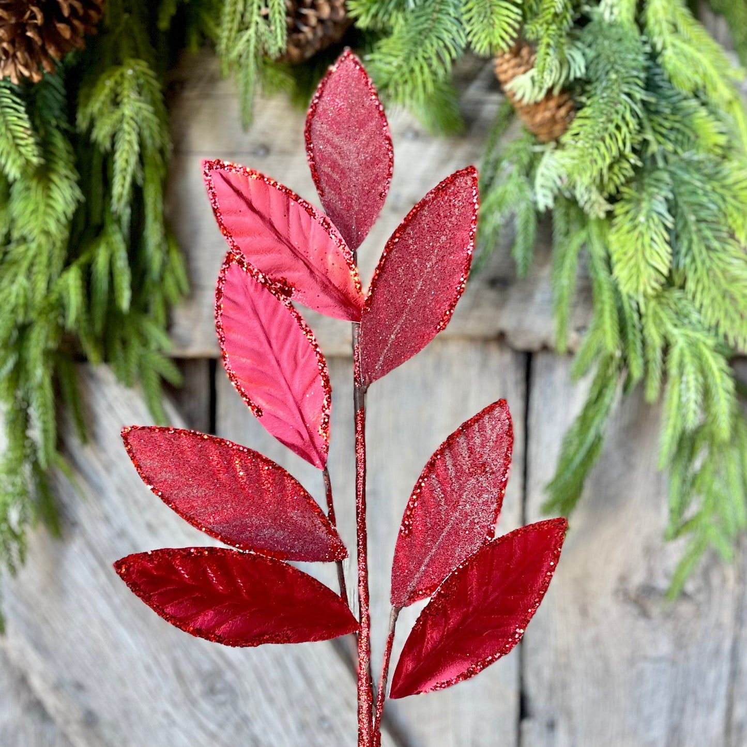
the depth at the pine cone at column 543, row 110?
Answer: The depth of the pine cone at column 543, row 110 is 65.6 cm.
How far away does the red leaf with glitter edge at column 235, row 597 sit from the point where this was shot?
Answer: The camera is separated from the red leaf with glitter edge at column 235, row 597 by 49.6 cm.
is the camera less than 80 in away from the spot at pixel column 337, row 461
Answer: yes
